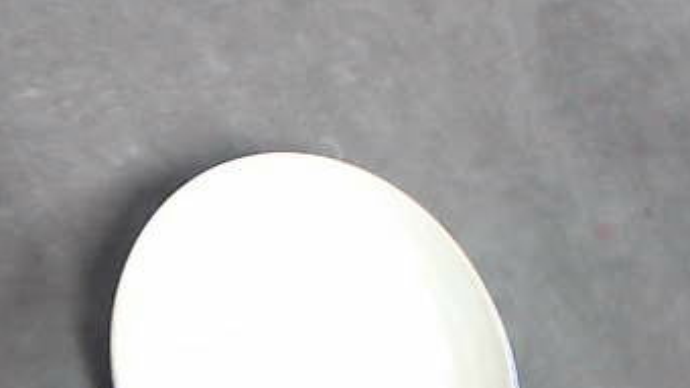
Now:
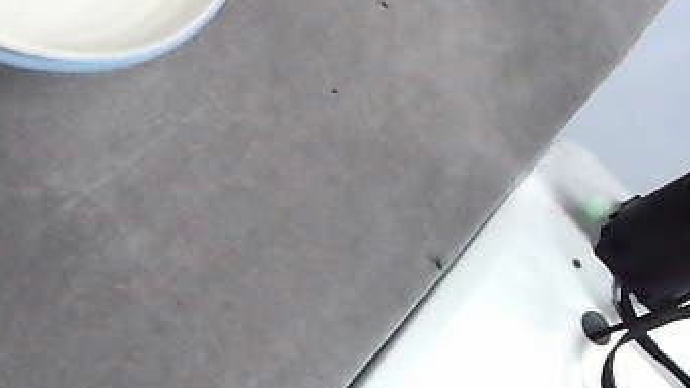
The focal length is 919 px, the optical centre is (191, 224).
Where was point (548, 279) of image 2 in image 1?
out of view
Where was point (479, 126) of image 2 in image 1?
out of view
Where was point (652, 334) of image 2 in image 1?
out of view
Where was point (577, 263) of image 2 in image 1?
out of view
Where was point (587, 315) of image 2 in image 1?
out of view
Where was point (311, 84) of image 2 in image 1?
out of view
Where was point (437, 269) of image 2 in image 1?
out of view
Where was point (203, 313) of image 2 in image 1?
out of view
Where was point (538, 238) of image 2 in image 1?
out of view
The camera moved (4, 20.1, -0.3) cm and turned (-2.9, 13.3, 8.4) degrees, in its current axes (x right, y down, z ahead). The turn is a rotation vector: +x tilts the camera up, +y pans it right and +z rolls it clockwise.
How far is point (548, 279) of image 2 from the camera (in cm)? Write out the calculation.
Same point in image 1: out of view, so can't triangulate
Estimated depth ≈ 50.2 cm
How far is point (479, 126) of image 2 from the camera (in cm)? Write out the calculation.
Same point in image 1: out of view, so can't triangulate
Estimated depth ≈ 53.2 cm
